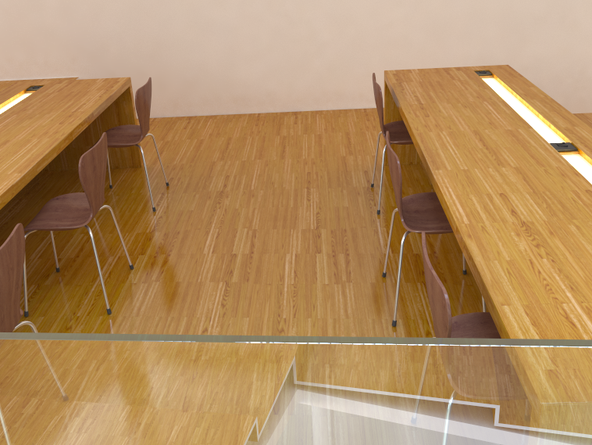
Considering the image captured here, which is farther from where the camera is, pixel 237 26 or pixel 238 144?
pixel 237 26

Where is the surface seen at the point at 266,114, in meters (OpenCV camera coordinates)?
(-0.25, -0.90, 5.80)

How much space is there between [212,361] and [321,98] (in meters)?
4.65

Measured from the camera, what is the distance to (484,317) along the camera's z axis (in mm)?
2048

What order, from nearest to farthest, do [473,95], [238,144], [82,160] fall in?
[82,160]
[473,95]
[238,144]

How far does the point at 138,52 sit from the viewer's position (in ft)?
18.6

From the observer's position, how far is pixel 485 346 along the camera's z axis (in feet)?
4.19

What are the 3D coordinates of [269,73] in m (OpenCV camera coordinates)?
(-0.22, -1.23, 5.72)

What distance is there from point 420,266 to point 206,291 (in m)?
0.99

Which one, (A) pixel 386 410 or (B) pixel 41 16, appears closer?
(A) pixel 386 410

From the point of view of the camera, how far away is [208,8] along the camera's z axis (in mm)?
5523

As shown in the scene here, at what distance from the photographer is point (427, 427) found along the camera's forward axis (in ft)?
4.48

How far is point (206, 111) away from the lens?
231 inches

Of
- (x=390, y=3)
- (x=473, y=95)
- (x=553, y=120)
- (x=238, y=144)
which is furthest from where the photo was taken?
(x=390, y=3)

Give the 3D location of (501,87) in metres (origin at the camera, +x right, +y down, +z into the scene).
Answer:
(1.13, -0.74, 3.82)

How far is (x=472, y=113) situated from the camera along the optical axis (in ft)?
10.9

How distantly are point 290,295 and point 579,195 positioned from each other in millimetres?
1266

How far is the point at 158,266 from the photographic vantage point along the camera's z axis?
3338 mm

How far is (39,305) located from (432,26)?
386 cm

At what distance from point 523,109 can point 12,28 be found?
419cm

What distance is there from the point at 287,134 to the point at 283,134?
30 mm

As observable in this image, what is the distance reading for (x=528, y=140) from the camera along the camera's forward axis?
289 centimetres
